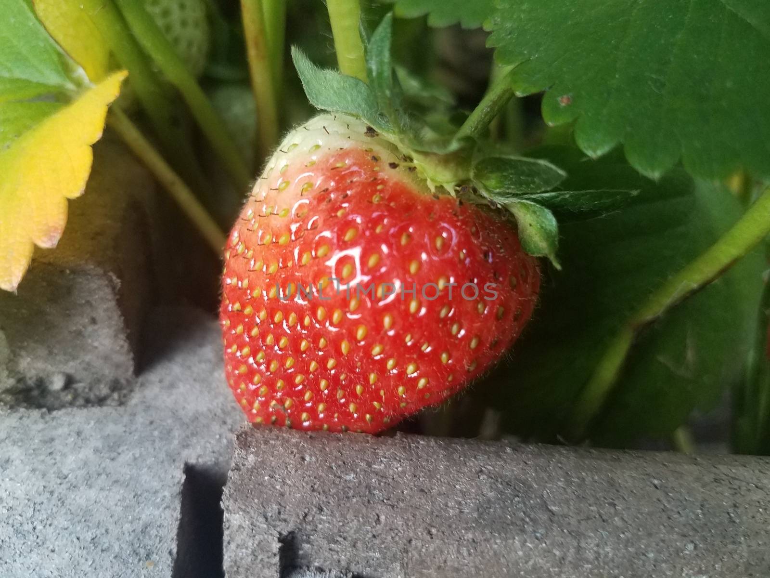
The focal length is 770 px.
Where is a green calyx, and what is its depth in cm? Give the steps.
Location: (456, 146)
Endpoints: (292, 48), (590, 217)
Size in the image = sqrt((590 - 292)**2 + (217 - 48)**2) = 343 px
Physical size ~ 3.8 cm
Distance from the camera = focal length * physical size / size in the image = 770 * 3.8 / 343 = 8.5 cm
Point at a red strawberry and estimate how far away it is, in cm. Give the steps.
Location: (361, 249)
Endpoints: (223, 300), (537, 269)
Size in the image = sqrt((537 - 223)**2 + (300 - 269)**2) = 316 px
Physical size ~ 3.7 cm
Distance from the camera = focal length * physical size / size in the image = 770 * 3.7 / 316 = 9.0 cm
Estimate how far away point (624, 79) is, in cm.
8.3
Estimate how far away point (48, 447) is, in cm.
10.2
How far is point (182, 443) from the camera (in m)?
0.105
